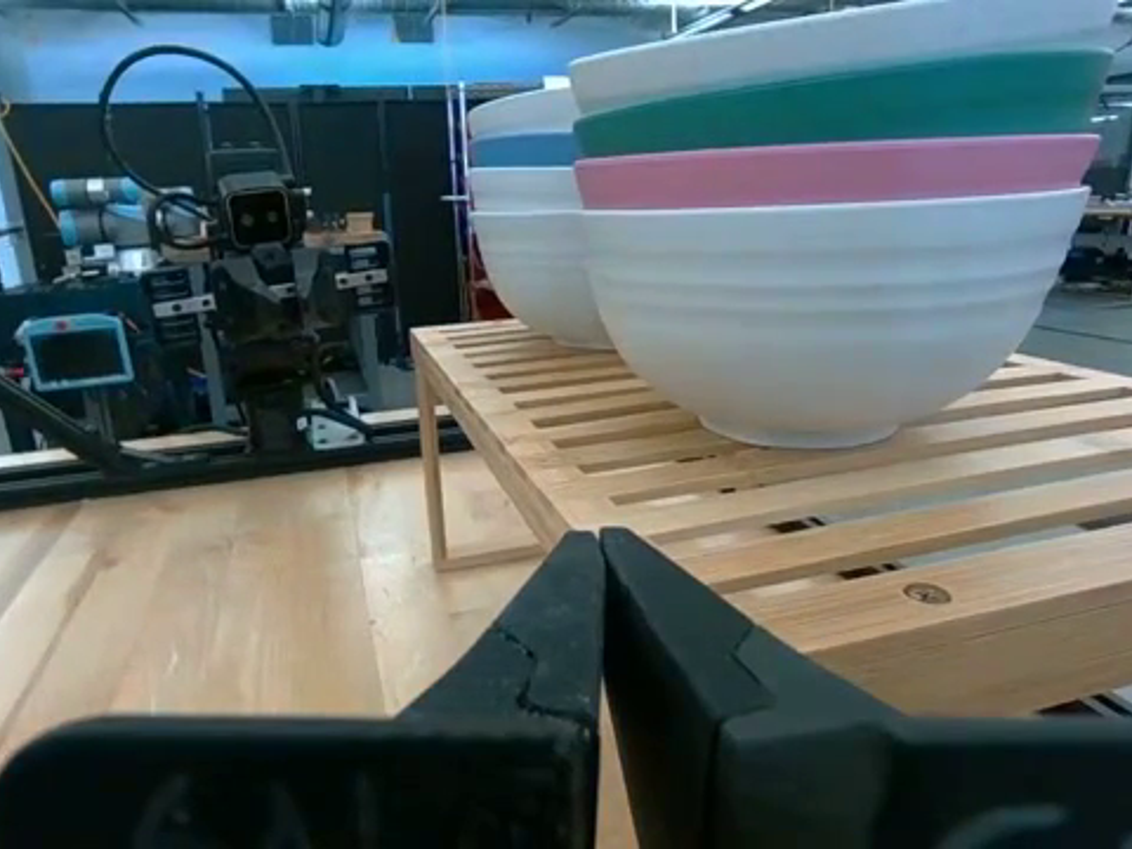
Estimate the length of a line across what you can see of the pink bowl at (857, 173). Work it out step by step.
Real size ≈ 12.5 cm
Edge pixels: (579, 184), (1090, 162)
Size in the image = sqrt((1090 - 579)^2 + (184 - 162)^2) = 511 px
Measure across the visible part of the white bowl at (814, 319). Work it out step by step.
Real size ≈ 11.1 cm
Edge pixels: (612, 335), (1036, 314)
Size in the image = sqrt((1036 - 612)^2 + (335 - 314)^2) = 425 px
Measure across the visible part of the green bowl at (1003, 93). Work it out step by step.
Real size ≈ 1.4 cm
Edge pixels: (843, 73), (846, 139)
Size in the image = sqrt((846 - 843)^2 + (139 - 73)^2) = 66 px
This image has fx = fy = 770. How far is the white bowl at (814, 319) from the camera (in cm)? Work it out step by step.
Depth = focal length * real size / size in the image = 770 * 11.1 / 425 = 20.1 cm
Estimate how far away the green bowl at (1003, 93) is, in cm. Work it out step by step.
Depth = focal length * real size / size in the image = 770 * 1.4 / 66 = 16.3 cm
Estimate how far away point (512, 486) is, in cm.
25.1
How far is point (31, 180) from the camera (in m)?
4.09
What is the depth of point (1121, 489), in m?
0.20
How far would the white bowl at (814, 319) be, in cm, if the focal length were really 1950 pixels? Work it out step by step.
Depth = focal length * real size / size in the image = 1950 * 11.1 / 425 = 50.9 cm
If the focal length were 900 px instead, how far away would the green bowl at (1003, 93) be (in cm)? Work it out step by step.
Depth = focal length * real size / size in the image = 900 * 1.4 / 66 = 19.1 cm
